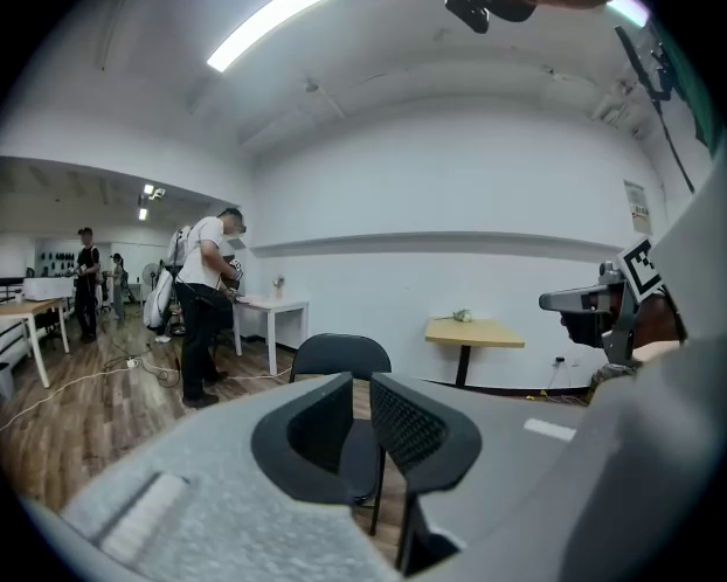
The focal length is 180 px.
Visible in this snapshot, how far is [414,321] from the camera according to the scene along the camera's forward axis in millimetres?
1686

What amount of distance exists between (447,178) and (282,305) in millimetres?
2124

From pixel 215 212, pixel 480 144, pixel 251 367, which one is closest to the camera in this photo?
pixel 480 144

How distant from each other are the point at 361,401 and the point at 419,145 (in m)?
2.589

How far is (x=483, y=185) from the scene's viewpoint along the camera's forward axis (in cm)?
129.7

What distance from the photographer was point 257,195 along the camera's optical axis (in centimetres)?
242.9

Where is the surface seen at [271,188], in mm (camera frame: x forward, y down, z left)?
(2295, -1572, 1404)

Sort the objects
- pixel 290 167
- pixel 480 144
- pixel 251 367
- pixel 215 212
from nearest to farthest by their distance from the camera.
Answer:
pixel 480 144
pixel 251 367
pixel 290 167
pixel 215 212

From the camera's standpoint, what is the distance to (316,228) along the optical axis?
6.513 feet

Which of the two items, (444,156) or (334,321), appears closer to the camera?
(444,156)

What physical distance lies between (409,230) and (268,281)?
7.023 ft

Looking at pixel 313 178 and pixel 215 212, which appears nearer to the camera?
pixel 313 178

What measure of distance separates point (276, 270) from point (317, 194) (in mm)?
1222

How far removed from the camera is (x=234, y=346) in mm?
2297

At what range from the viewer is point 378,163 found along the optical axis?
165.8 cm

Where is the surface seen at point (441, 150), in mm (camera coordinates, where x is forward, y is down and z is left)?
(1400, -1406, -782)

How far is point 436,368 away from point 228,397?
6.493ft

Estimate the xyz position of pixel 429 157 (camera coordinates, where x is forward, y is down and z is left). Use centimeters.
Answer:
(145.4, -133.8, -66.5)

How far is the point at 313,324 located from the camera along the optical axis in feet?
7.140

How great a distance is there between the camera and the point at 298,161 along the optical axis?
2077 millimetres

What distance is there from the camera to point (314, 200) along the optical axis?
198.2cm

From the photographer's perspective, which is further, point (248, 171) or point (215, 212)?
point (215, 212)

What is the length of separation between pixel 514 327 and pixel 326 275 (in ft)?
6.679
